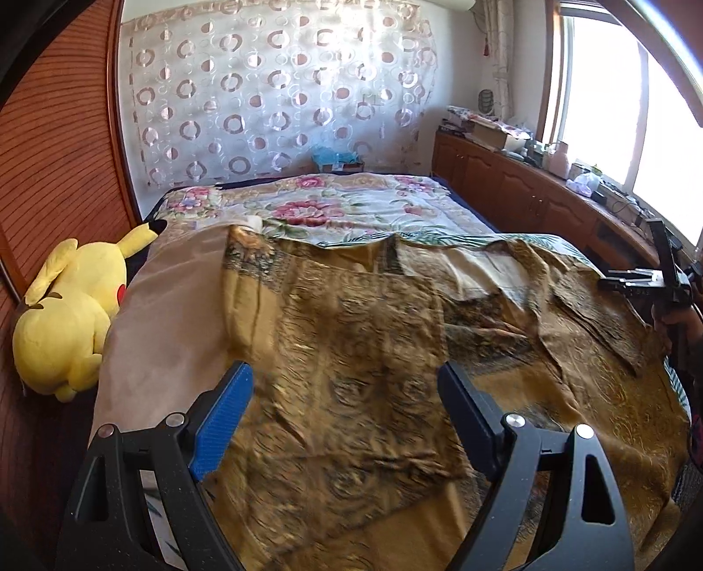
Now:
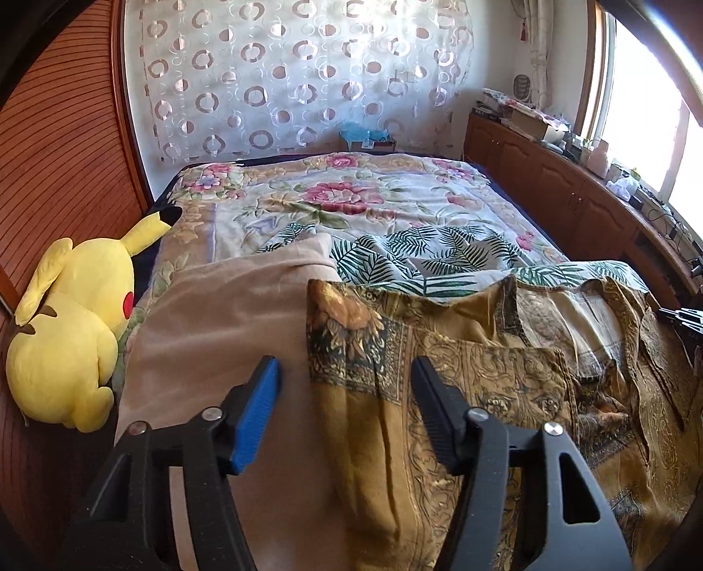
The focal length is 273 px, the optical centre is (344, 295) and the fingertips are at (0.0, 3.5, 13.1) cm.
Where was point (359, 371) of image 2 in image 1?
[248, 266]
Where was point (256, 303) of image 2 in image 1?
[204, 248]
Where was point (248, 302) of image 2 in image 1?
[200, 248]
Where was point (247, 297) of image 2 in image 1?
[199, 245]
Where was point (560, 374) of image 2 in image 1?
[426, 291]
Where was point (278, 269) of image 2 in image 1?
[218, 229]
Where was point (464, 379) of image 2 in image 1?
[329, 286]
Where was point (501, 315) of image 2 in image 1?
[382, 260]
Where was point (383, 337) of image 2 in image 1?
[272, 258]
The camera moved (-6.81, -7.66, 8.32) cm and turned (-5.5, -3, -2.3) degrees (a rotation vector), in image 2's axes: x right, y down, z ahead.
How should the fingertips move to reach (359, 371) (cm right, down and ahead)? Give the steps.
Match in image 1: (248, 266)
Lens distortion: small
Without the rotation = (248, 266) rotated by (5.5, 3, 2.3) degrees = (264, 236)
Parallax in y = 236 − 371 = -135 px
Pixels from centre = 236 − 295 = -59 px
Depth = (focal length × move down − pixels from centre × move ahead) / parallax = (273 × (-7.66) − (-59) × 8.32) / (-135) = (-2091.18 − (-490.88)) / (-135) = -1600.3 / (-135) = 11.9 cm
Right of the camera = (x − centre x) × depth / focal length = (359 − 344) × 11.9 / 273 = 0.7 cm
Down from the camera = (y − centre y) × depth / focal length = (371 − 295) × 11.9 / 273 = 3.3 cm
Offset = (right, down, depth) − fingertips = (0.7, 3.3, 11.9) − (0.0, 3.5, 13.1) = (0.7, -0.2, -1.2) cm
Between the fingers? yes
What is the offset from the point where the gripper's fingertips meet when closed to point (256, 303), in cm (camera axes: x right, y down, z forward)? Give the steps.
Match in image 1: (204, 248)
Lens distortion: too large to triangulate
Depth by eye ≈ 14.1 cm
Right of the camera ≈ -4.7 cm
Down from the camera ≈ 0.4 cm
Offset = (right, down, depth) − fingertips = (-4.7, 0.4, 14.1) − (0.0, 3.5, 13.1) = (-4.7, -3.1, 1.0) cm
Between the fingers? no
